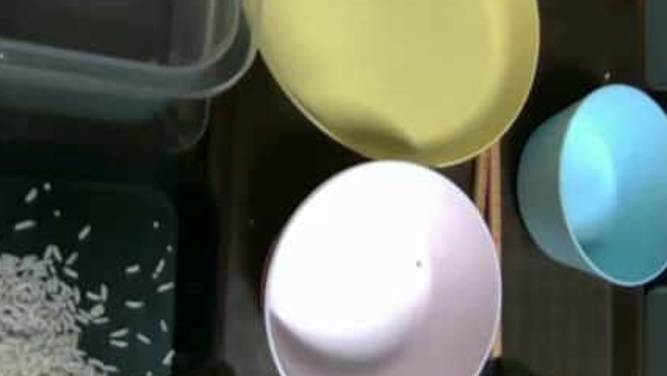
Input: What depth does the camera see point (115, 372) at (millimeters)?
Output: 214 millimeters
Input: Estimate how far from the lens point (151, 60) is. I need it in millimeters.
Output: 230 millimeters
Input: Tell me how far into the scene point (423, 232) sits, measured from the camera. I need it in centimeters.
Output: 26.8 centimeters
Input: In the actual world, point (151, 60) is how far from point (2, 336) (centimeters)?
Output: 12.6 centimeters
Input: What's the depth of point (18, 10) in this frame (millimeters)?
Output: 210 millimeters
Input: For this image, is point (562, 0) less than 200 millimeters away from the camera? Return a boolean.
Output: False
